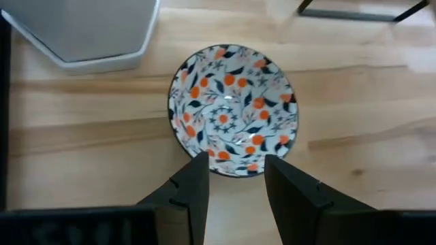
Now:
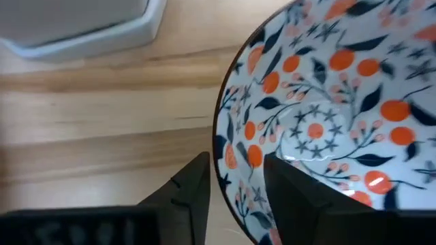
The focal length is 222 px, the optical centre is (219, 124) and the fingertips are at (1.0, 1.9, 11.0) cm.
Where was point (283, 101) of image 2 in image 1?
[203, 103]
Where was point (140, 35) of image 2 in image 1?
[133, 62]
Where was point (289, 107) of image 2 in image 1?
[207, 106]
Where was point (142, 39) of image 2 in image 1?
[133, 65]
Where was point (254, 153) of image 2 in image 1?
[190, 130]
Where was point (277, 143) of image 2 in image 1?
[203, 126]
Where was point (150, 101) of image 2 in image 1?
[133, 101]
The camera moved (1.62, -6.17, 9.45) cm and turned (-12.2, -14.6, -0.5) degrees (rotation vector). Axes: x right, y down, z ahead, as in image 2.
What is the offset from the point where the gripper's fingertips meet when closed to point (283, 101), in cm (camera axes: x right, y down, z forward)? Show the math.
Match in image 1: (203, 103)
Lens distortion: small
Corrected for the turn = (203, 103) rotated by (12.2, 14.6, 0.5) degrees = (261, 53)
Parallax in y = 53 − 101 = -48 px
Pixels from centre = 53 − 124 = -71 px
Depth = (focal length × move down − pixels from centre × move ahead) ÷ parallax = (222 × (-6.17) − (-71) × 9.45) ÷ (-48) = (-1369.74 − (-670.95)) ÷ (-48) = -698.79 ÷ (-48) = 14.6 cm
Right of the camera = (x − centre x) × depth ÷ focal length = (283 − 219) × 14.6 ÷ 222 = 4.2 cm
Down from the camera = (y − centre y) × depth ÷ focal length = (101 − 124) × 14.6 ÷ 222 = -1.5 cm
From the fingertips = (right, down, depth) − fingertips = (4.2, -1.5, 14.6) − (1.0, 1.9, 11.0) = (3.2, -3.4, 3.6) cm
Between the fingers? no
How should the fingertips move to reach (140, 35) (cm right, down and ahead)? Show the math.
Match in image 1: (133, 62)
Lens distortion: small
Corrected for the turn = (133, 62) rotated by (12.2, 14.6, 0.5) degrees = (190, 12)
Parallax in x = 190 − 140 = 50 px
Pixels from centre = 190 − 219 = -29 px
Depth = (focal length × move right − pixels from centre × move ahead) ÷ parallax = (222 × 1.62 − (-29) × 9.45) ÷ 50 = (359.64 − (-274.05)) ÷ 50 = 633.69 ÷ 50 = 12.7 cm
Right of the camera = (x − centre x) × depth ÷ focal length = (140 − 219) × 12.7 ÷ 222 = -4.5 cm
Down from the camera = (y − centre y) × depth ÷ focal length = (35 − 124) × 12.7 ÷ 222 = -5.1 cm
From the fingertips = (right, down, depth) − fingertips = (-4.5, -5.1, 12.7) − (1.0, 1.9, 11.0) = (-5.5, -7.0, 1.7) cm
Between the fingers? no
